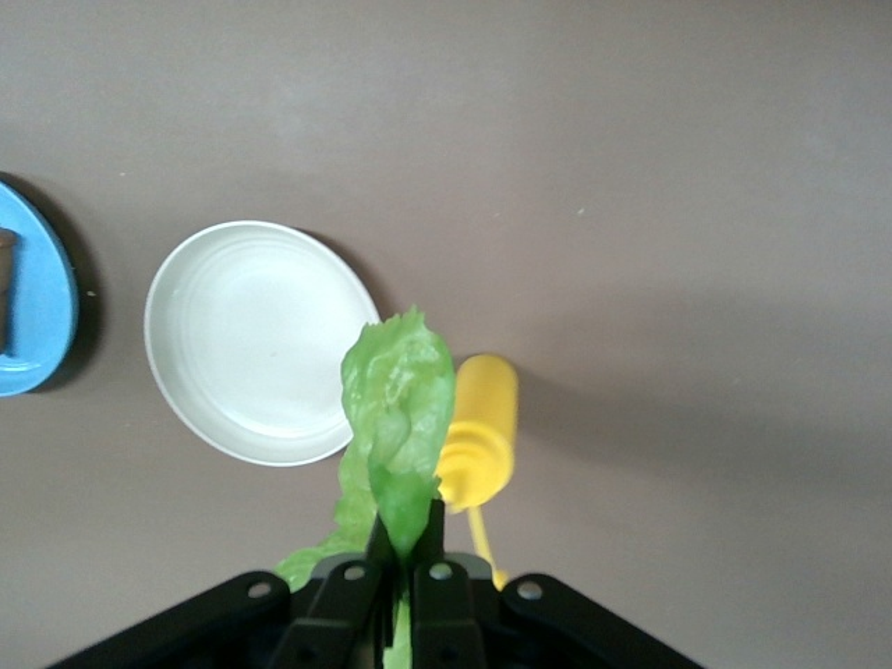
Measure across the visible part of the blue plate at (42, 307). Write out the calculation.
Actual size ≈ 14.5 cm
Edge pixels: (39, 215), (39, 385)
Size in the image = 385 - 215 = 170 px
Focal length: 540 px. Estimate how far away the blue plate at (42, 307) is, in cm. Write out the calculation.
Depth = focal length * actual size / size in the image = 540 * 14.5 / 170 = 46.1 cm
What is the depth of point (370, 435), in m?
0.14
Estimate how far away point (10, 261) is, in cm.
44.9
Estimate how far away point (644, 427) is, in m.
0.41
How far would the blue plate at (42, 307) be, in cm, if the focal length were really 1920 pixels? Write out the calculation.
Depth = focal length * actual size / size in the image = 1920 * 14.5 / 170 = 163.8 cm
